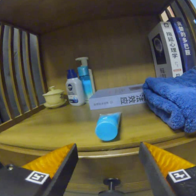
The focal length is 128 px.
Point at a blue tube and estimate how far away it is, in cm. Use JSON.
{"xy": [108, 126], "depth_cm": 16.6}
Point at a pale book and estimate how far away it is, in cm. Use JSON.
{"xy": [117, 97], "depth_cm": 33.4}
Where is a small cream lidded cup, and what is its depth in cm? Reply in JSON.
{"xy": [53, 97], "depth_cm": 41.5}
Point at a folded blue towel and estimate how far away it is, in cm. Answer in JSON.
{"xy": [195, 99], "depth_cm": 13.9}
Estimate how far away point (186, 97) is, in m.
0.146
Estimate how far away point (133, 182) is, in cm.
15.8
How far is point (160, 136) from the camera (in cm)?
15.8
